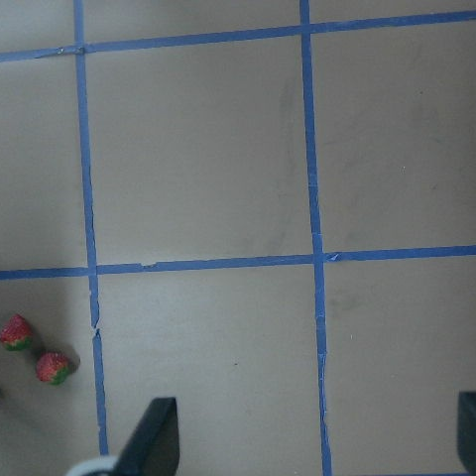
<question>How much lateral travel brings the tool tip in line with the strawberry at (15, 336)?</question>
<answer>Just about 0.290 m to the left.</answer>
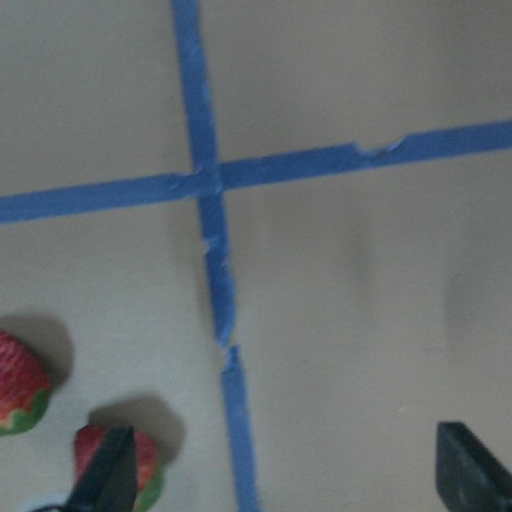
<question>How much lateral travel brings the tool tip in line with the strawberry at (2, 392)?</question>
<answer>Just about 0.096 m to the left.</answer>
